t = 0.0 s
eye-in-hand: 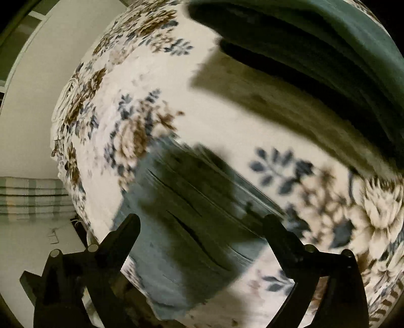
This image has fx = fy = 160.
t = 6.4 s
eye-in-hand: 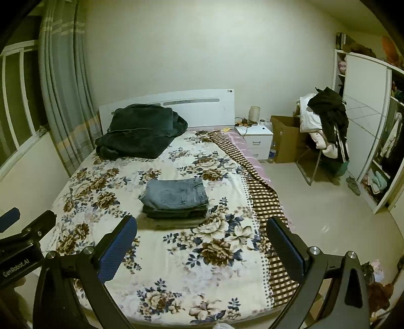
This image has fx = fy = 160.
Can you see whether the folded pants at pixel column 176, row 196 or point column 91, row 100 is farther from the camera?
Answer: Point column 91, row 100.
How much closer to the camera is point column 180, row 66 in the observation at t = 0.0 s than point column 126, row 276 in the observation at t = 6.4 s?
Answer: 32.4 cm.
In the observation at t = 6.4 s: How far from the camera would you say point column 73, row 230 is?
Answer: 76.2 cm.
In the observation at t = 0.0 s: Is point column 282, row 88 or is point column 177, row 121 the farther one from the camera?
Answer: Point column 177, row 121.
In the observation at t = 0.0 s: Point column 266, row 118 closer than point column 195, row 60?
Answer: Yes.
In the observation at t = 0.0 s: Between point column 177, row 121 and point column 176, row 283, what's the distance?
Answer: 31.3 cm.
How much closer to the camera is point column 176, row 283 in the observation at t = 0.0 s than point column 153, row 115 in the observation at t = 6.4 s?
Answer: 140.8 cm.
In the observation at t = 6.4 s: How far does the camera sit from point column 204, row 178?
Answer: 118.9 cm.
